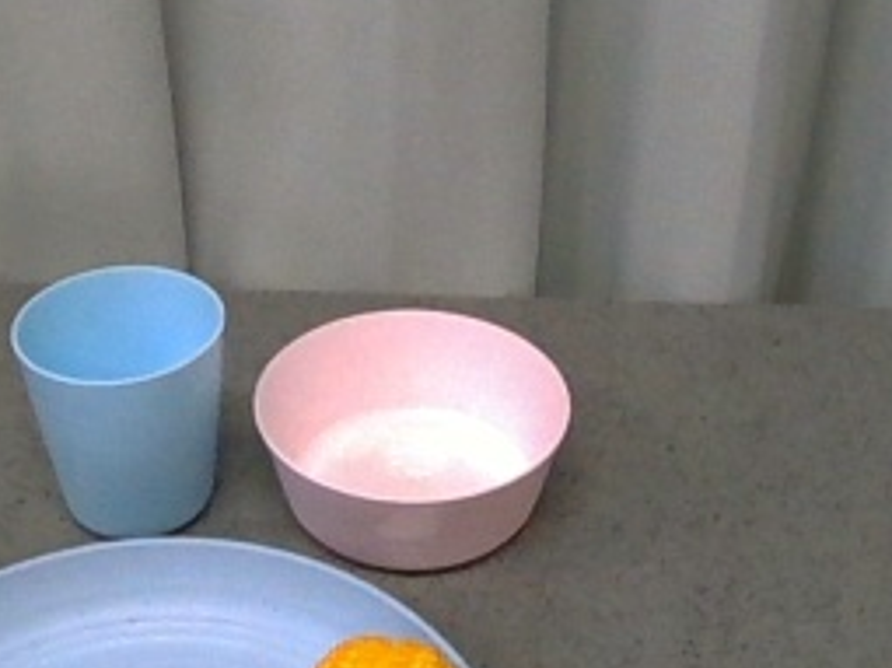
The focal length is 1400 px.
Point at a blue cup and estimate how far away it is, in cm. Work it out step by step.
Pixel: (120, 344)
Edges: (33, 402), (218, 402)
Size in the image = 218 − 33 = 185 px
True size ≈ 6.7 cm
Distance from the camera = focal length × true size ÷ size in the image = 1400 × 6.7 ÷ 185 = 50.7 cm
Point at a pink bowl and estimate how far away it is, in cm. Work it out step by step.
Pixel: (414, 424)
Edges: (264, 438), (561, 438)
Size in the image = 561 − 264 = 297 px
True size ≈ 11.6 cm
Distance from the camera = focal length × true size ÷ size in the image = 1400 × 11.6 ÷ 297 = 54.7 cm
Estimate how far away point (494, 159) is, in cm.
64.9
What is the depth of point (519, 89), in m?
0.637
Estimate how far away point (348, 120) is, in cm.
63.8
